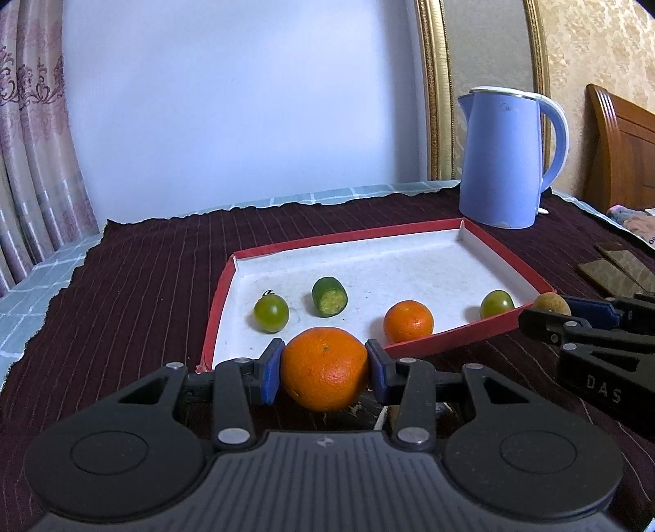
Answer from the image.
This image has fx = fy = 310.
What margin of depth does the spot at (213,310) have over the red tray at (450,340)?
(A) 42mm
(B) 89mm
(C) 61mm

A

What margin of depth does the spot at (83,364) have over the spot at (344,421)?
(A) 29mm
(B) 47mm
(C) 77mm
(D) 18mm

C

What margin of depth does the spot at (90,97) have over the spot at (161,355)?
(A) 208mm
(B) 450mm
(C) 661mm
(D) 306mm

B

What margin of depth does the spot at (258,193) have over the spot at (397,312)?
(A) 689mm
(B) 1141mm

A

